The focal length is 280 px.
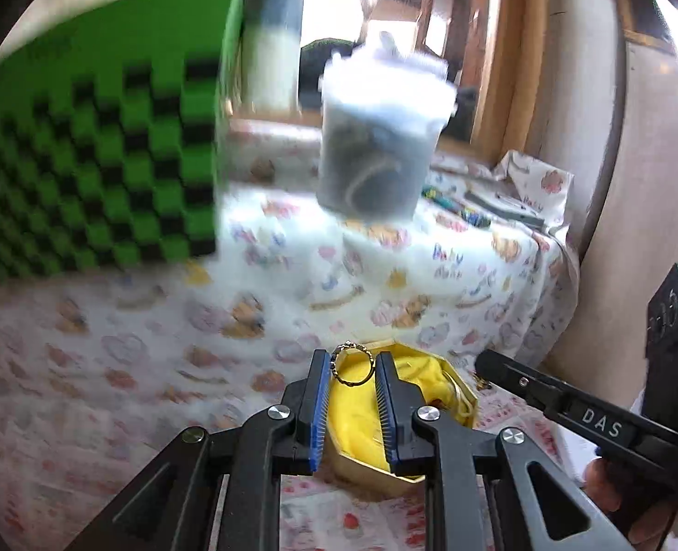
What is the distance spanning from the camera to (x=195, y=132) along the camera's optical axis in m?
0.09

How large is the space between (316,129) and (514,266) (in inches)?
9.02

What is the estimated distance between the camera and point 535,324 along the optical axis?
328 millimetres

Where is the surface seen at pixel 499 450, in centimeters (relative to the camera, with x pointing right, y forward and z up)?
(4.4, 5.8, -4.8)

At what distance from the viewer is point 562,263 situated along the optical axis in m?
0.26

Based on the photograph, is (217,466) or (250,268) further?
(250,268)

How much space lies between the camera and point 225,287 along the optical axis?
0.16m

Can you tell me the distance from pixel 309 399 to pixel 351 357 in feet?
0.46

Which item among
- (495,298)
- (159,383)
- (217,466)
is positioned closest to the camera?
(217,466)

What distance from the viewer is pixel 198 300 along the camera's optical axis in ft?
0.51

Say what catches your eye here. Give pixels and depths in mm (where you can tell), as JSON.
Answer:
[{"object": "clear lidded jar", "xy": [379, 139]}, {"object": "gold ring", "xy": [352, 364]}, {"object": "patterned cloth", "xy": [144, 338], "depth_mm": 155}]

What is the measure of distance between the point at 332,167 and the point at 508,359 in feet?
0.54

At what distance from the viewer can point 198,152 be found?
0.310 ft

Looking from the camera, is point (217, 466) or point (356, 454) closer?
point (217, 466)

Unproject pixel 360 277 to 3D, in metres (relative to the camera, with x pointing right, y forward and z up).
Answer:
(0.014, 0.187, -0.002)

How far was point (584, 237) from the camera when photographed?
0.26m

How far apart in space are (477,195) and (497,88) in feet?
0.62

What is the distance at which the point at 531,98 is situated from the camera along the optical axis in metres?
0.27
